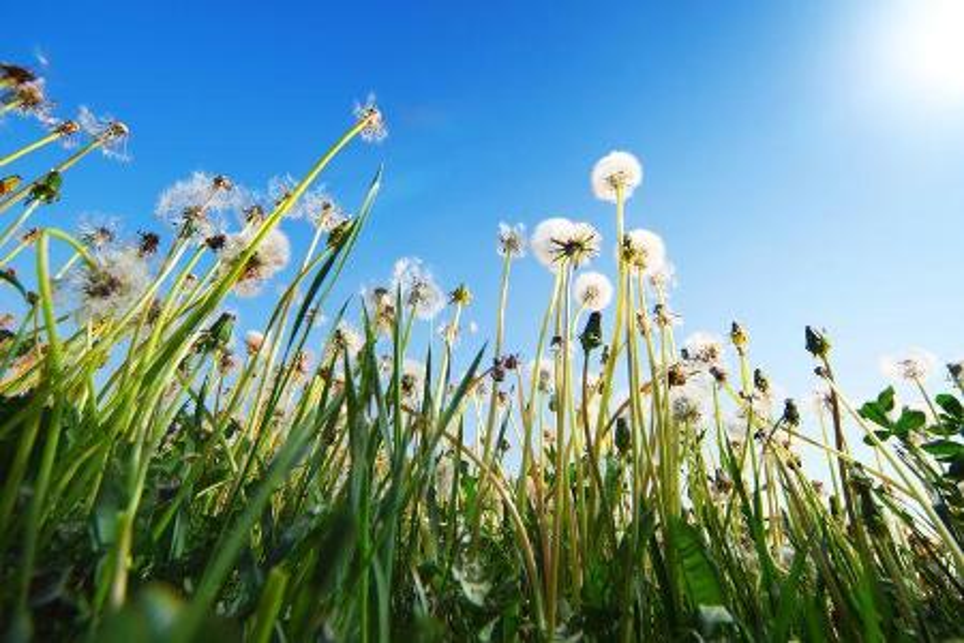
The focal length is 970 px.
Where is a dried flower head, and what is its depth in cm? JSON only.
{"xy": [110, 283], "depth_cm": 53.4}
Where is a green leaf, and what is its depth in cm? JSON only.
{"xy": [695, 564], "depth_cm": 57.3}
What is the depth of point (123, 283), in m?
0.538
